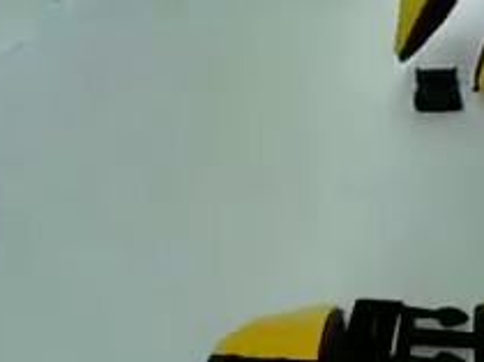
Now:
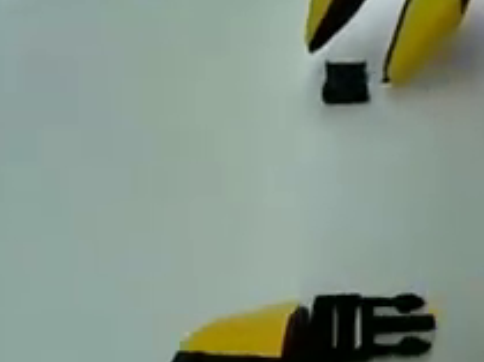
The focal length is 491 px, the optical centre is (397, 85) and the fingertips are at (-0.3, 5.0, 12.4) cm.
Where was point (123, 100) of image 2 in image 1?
[194, 109]
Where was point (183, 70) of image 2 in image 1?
[258, 78]
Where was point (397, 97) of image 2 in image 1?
out of view
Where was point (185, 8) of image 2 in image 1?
[256, 15]
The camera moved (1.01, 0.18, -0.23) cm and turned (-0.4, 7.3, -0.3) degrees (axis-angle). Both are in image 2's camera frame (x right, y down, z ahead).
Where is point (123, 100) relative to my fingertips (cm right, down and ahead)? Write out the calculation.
In image 1: (194, 109)
Lens distortion: too large to triangulate
Depth ≈ 21.3 cm
Right of the camera ≈ -13.4 cm
Down from the camera ≈ 0.7 cm
From the fingertips = (right, down, depth) - fingertips = (-13.4, 0.7, 21.3) - (-0.3, 5.0, 12.4) = (-13.1, -4.3, 8.9) cm
If I closed now, would that point be between the fingertips? no
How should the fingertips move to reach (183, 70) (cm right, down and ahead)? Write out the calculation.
In image 1: (258, 78)
Lens distortion: too large to triangulate
Depth ≈ 23.9 cm
Right of the camera ≈ -11.2 cm
Down from the camera ≈ -0.8 cm
From the fingertips = (right, down, depth) - fingertips = (-11.2, -0.8, 23.9) - (-0.3, 5.0, 12.4) = (-10.9, -5.8, 11.5) cm
If I closed now, would that point be between the fingertips? no
